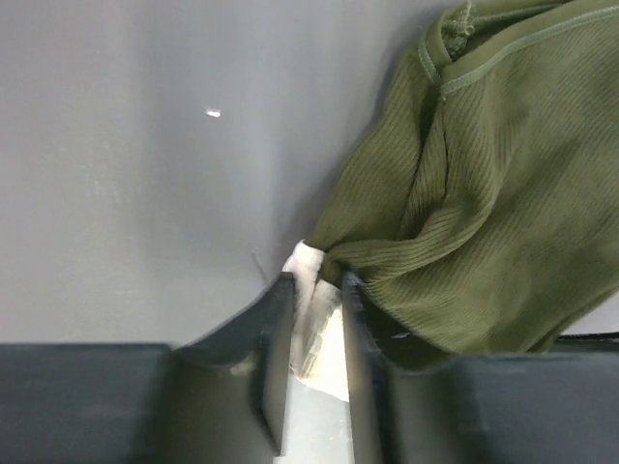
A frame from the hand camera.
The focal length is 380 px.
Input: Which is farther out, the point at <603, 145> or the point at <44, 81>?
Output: Farther: the point at <603, 145>
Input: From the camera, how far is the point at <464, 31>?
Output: I'd say 124 mm.
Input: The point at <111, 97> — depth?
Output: 123 mm, roughly.
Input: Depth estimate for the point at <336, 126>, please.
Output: Roughly 140 mm.
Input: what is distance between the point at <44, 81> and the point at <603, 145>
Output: Best guess: 198 mm.
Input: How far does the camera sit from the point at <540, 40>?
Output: Approximately 129 mm.
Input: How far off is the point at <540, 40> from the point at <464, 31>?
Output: My estimate is 28 mm.
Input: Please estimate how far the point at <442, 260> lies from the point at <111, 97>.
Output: About 126 mm apart.
